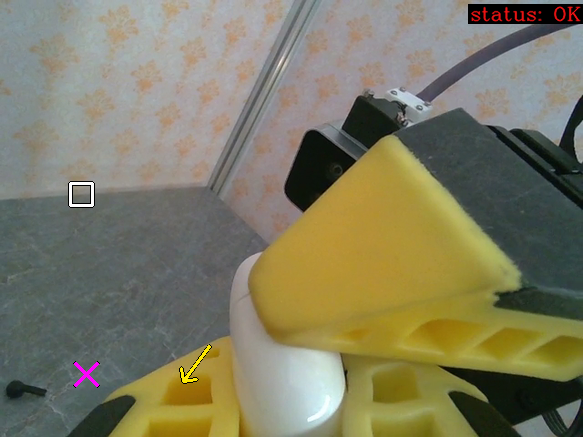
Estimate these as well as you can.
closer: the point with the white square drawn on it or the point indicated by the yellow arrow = point indicated by the yellow arrow
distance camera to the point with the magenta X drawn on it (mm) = 383
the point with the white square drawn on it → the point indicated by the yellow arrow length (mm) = 648
